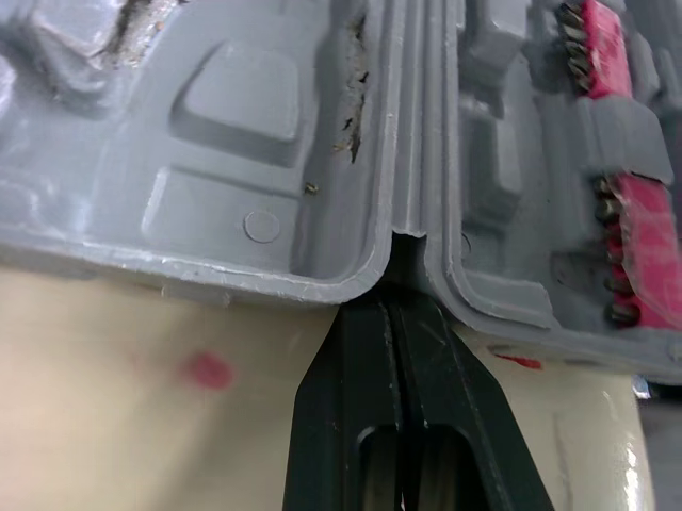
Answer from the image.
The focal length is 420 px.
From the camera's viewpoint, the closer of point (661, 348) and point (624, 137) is point (661, 348).
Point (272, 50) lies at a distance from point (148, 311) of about 7.2 centimetres.
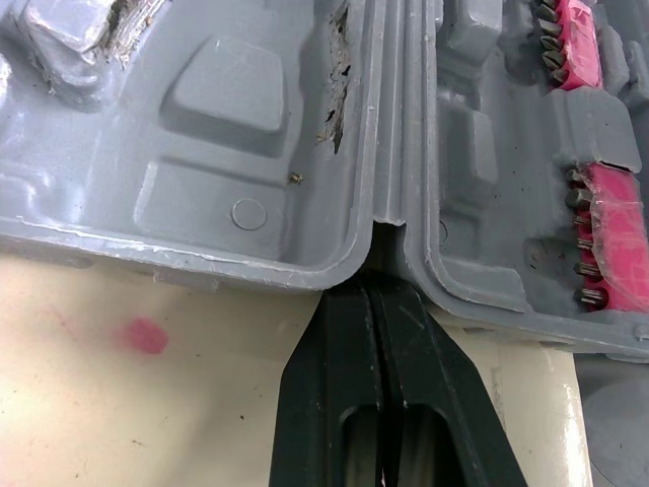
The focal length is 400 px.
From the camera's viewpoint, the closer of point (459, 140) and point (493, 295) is point (493, 295).
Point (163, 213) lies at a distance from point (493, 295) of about 7.2 centimetres.
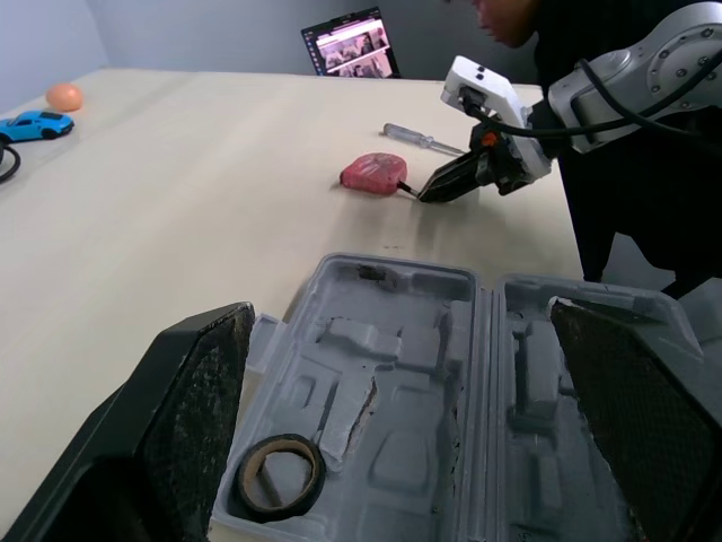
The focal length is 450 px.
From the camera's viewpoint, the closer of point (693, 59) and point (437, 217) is point (693, 59).
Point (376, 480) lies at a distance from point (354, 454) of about 1.7 centimetres.
